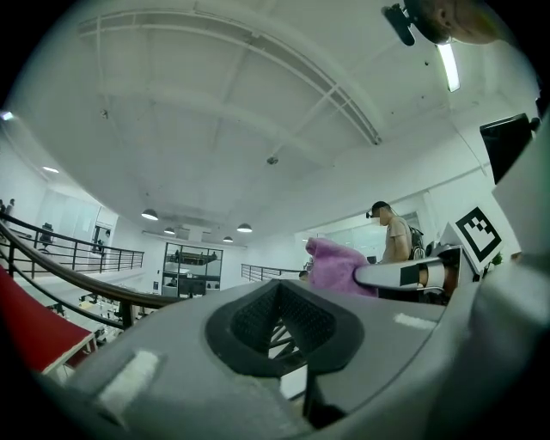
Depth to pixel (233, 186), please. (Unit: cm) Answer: 408
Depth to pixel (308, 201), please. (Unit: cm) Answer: 349
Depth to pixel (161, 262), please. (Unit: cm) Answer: 542
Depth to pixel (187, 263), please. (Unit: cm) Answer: 635
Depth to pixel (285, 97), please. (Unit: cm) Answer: 159
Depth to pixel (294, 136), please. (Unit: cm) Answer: 226
